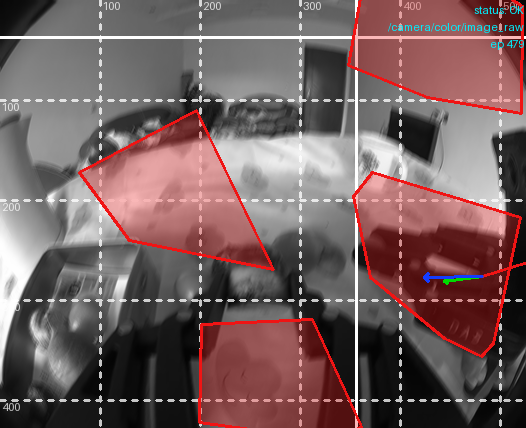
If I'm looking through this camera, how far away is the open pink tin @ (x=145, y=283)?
140 millimetres

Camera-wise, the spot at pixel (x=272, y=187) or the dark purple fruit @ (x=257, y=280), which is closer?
the dark purple fruit @ (x=257, y=280)

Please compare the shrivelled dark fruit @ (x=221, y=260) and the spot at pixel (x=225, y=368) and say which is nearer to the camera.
the spot at pixel (x=225, y=368)

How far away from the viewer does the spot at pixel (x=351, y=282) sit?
176 millimetres

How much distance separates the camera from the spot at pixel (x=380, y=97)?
2069 millimetres

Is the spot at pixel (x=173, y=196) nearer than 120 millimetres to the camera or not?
no

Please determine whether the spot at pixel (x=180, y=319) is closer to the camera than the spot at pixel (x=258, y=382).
yes

